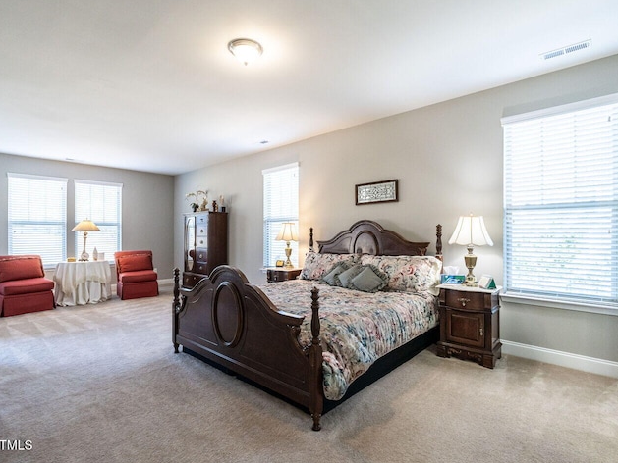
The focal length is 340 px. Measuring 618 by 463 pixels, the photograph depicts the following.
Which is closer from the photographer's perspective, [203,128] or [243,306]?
[243,306]

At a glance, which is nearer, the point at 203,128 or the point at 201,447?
the point at 201,447

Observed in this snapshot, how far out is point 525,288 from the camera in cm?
340

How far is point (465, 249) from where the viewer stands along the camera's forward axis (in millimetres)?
3764

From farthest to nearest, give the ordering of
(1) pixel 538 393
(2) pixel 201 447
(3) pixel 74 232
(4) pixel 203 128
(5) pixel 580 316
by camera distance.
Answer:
(3) pixel 74 232
(4) pixel 203 128
(5) pixel 580 316
(1) pixel 538 393
(2) pixel 201 447

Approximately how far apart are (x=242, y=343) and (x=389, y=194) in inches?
106

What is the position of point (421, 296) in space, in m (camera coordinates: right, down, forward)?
(1.13, 0.66, 3.38)

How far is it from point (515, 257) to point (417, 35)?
2.37 meters

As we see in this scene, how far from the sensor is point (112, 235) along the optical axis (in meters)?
7.43

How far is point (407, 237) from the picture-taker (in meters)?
4.23

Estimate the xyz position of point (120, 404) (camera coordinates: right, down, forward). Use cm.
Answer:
(-139, 128, 248)

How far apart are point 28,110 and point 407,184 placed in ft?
15.5

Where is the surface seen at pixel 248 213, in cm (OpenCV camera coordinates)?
(-116, -35, 641)

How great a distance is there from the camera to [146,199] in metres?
7.93

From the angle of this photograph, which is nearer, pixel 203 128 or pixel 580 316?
pixel 580 316

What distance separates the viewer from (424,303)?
10.9 feet

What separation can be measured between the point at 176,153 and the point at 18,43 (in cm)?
354

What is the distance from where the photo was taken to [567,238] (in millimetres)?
3159

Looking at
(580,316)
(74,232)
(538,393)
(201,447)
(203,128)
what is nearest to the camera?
(201,447)

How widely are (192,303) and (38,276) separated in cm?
437

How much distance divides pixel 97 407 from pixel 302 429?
1515 mm

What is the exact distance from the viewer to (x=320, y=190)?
519 cm

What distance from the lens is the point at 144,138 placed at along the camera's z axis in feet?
17.3
